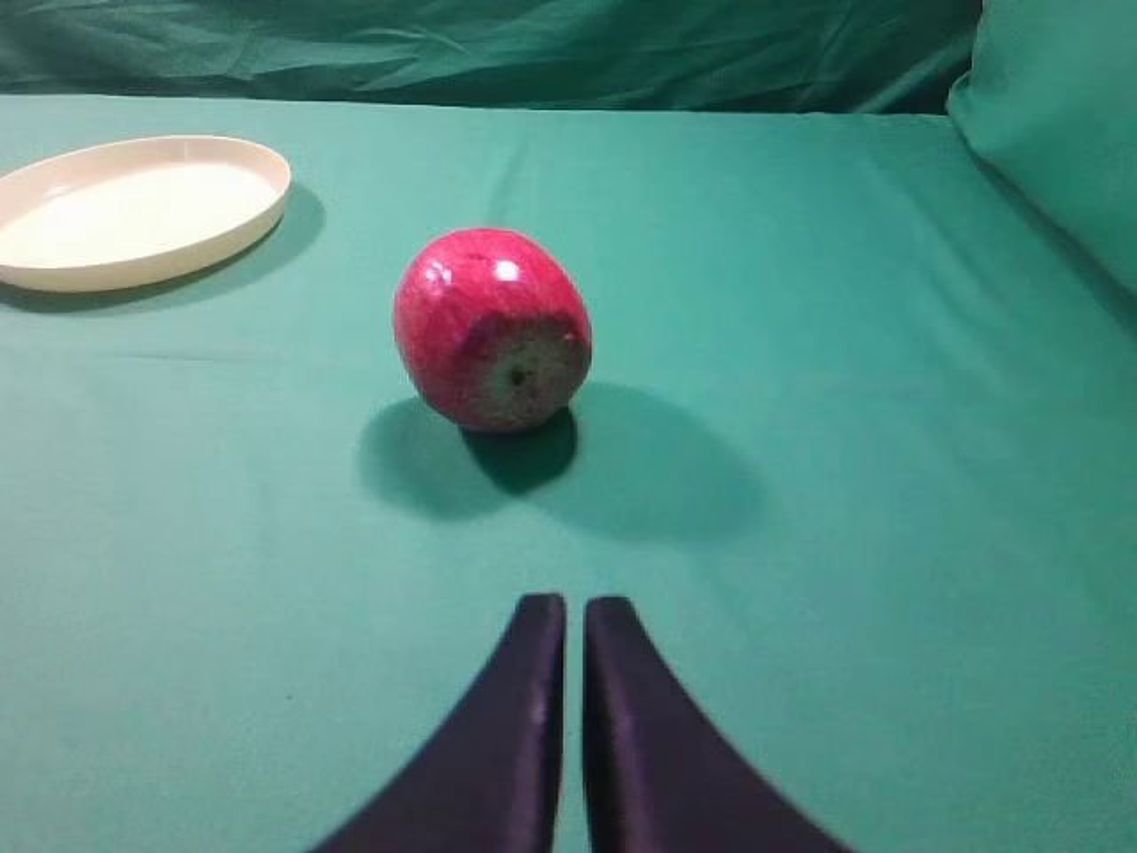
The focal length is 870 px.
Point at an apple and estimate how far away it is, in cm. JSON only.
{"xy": [491, 318], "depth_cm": 32.0}
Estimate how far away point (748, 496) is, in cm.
33.9
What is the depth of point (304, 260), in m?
0.528
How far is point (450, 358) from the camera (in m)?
0.323
